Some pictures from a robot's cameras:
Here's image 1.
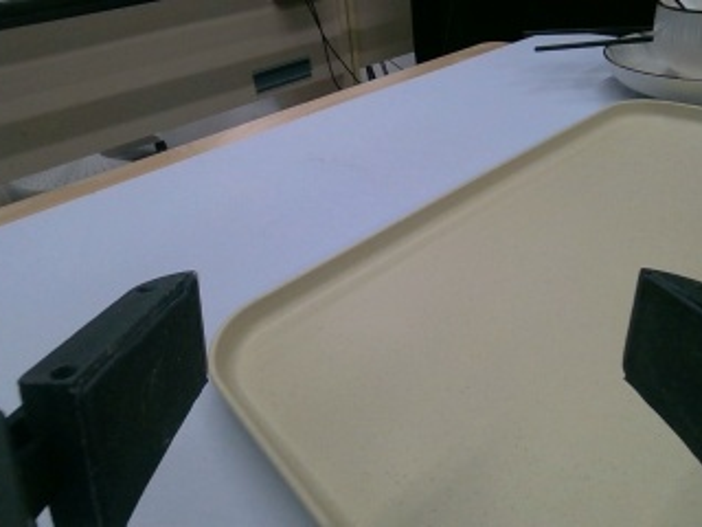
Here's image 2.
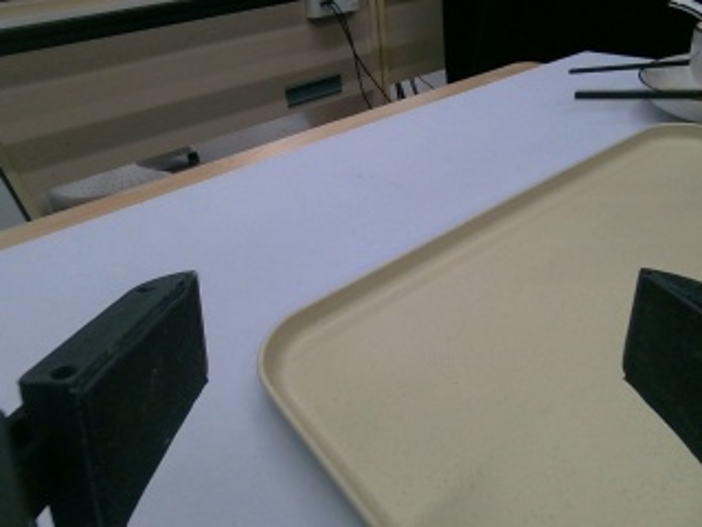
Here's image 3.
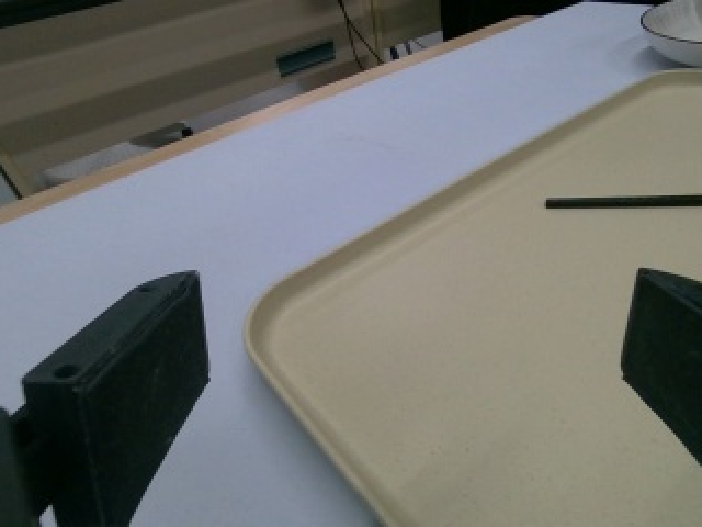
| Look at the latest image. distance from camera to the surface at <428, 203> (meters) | 0.26 |
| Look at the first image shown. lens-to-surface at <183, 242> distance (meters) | 0.29 |
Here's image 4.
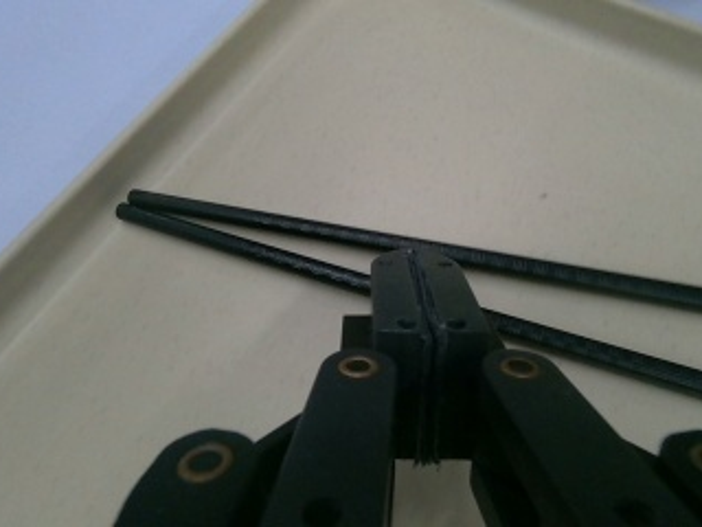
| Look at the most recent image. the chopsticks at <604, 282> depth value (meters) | 0.11 |
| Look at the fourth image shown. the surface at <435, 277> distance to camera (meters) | 0.08 |
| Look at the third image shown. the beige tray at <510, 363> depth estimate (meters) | 0.18 |
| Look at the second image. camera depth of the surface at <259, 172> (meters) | 0.41 |
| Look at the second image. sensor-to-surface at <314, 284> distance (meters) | 0.27 |
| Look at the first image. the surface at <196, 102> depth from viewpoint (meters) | 1.36 |
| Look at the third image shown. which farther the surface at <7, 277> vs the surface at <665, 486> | surface at <7, 277> |
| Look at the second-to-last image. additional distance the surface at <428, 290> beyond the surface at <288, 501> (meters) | 0.06 |
